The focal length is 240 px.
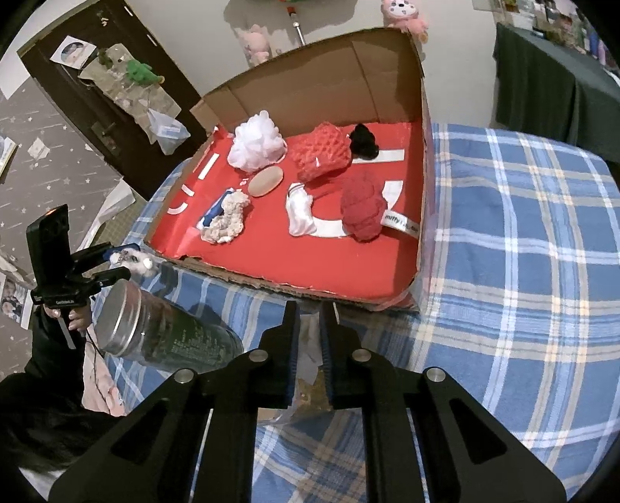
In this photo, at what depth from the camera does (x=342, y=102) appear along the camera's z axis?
0.938 feet

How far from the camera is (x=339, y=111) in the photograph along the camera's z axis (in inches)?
11.90

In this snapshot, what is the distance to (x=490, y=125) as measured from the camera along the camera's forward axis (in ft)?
2.871

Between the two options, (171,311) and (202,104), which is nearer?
(171,311)

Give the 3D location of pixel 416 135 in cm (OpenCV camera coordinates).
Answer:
(13.1, -14.1, 25.1)

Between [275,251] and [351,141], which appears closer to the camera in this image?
[275,251]

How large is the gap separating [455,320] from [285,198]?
0.226 meters

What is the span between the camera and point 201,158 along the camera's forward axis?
0.365 metres

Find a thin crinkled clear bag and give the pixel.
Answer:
(309, 351)

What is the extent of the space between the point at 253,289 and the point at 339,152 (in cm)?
17.5

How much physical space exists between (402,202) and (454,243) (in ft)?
0.219

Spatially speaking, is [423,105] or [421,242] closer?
[421,242]

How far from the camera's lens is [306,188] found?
0.933ft

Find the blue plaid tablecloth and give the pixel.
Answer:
(524, 240)

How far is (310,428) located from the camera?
149mm

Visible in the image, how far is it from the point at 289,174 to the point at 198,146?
149.6 cm

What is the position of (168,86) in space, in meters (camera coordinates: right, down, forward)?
(-0.936, -1.092, 1.113)

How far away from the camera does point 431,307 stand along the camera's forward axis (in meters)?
0.162

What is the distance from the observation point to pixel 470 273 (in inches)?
6.26
